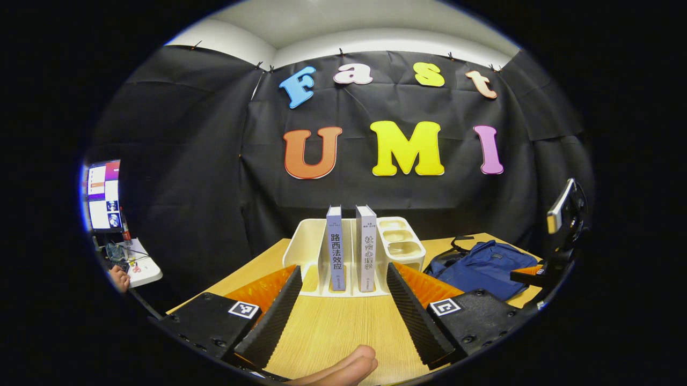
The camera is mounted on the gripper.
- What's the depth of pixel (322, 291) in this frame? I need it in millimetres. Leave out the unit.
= 376
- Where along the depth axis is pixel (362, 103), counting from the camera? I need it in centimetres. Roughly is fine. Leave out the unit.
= 74
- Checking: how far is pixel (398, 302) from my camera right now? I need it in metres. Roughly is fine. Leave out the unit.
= 0.10
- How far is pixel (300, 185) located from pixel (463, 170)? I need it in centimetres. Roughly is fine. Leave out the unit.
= 79
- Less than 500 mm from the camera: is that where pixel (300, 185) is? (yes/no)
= no
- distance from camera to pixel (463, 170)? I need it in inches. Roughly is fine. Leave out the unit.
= 25
